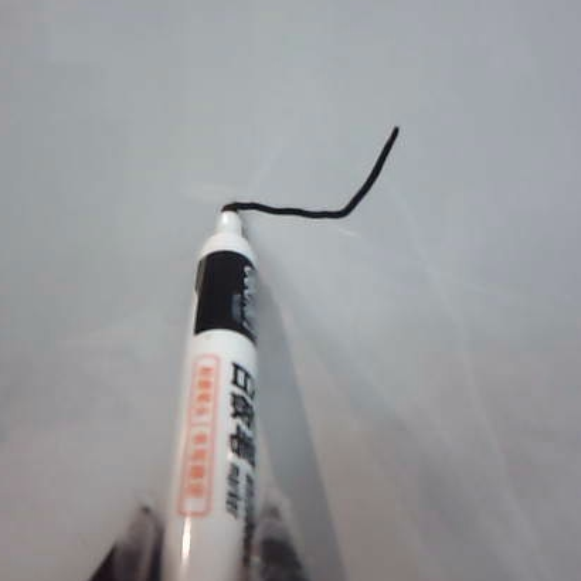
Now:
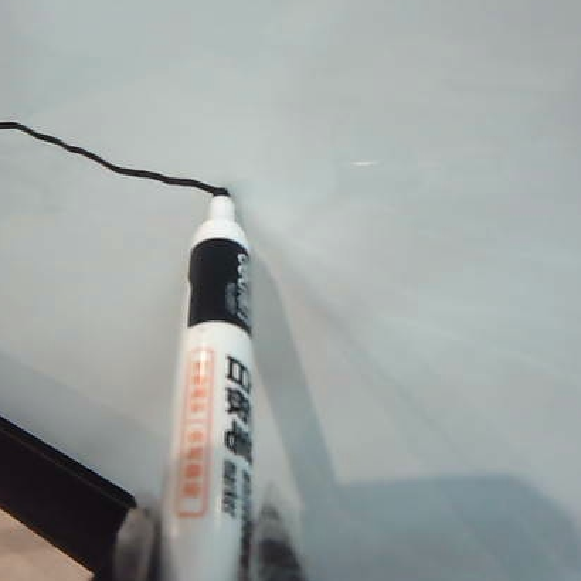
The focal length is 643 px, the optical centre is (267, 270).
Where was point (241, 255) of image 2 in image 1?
moved
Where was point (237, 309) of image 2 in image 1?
moved
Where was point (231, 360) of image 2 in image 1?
moved
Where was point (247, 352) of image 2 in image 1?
moved
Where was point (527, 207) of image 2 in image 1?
out of view
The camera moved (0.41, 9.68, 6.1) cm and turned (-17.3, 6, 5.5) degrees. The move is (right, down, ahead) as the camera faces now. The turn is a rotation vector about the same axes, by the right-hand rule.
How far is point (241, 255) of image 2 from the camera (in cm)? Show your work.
In image 1: it moved, so can't triangulate
Depth: about 14.6 cm
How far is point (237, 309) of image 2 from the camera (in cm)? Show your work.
In image 1: it moved, so can't triangulate
Depth: about 13.0 cm
